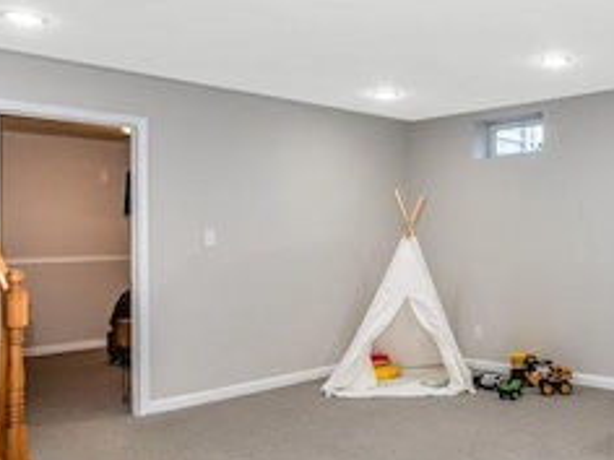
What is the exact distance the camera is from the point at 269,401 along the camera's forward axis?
18.5ft

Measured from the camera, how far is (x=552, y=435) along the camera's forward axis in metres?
4.20

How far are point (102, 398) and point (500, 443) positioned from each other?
3434 mm

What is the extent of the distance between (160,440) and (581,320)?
3.31 meters

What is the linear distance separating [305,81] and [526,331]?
288 centimetres

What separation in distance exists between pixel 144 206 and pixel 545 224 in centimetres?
321

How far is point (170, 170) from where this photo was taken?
566 cm

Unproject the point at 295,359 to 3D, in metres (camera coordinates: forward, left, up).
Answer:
(6.23, 0.02, -1.16)

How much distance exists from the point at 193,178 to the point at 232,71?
974 mm

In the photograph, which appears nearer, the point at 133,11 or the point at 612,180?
the point at 133,11

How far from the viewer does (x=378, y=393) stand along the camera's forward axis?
5.58 m

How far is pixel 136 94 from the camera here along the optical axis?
5.53 meters

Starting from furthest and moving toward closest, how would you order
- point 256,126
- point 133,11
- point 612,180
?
point 256,126 > point 612,180 > point 133,11

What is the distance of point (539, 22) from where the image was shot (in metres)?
3.52

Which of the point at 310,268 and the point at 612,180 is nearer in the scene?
the point at 612,180

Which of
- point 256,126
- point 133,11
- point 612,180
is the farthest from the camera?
point 256,126

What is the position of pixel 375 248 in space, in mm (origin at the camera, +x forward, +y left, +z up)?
(6730, -740, -183)

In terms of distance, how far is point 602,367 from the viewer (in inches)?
205

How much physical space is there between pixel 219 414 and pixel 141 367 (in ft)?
2.17

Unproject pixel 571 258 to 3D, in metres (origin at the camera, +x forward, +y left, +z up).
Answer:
(5.44, -2.28, -0.25)

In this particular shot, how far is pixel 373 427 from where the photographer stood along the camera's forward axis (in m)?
4.75

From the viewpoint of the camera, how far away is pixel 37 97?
5175 millimetres
